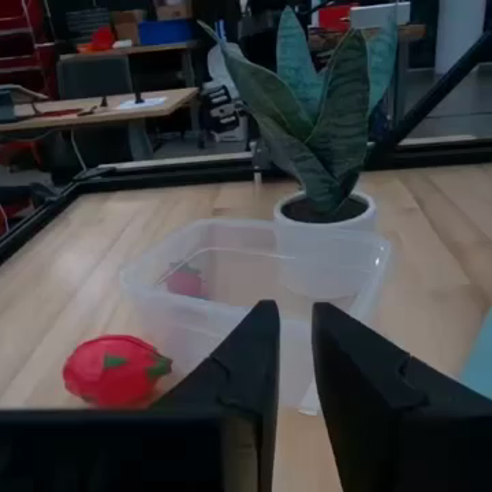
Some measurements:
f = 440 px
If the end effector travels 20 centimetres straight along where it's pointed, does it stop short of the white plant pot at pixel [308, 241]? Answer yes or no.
yes
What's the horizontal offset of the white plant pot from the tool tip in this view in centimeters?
right 3.4 centimetres
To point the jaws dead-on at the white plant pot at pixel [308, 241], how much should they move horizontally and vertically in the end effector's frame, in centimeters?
right 3.4 centimetres, down 6.5 centimetres
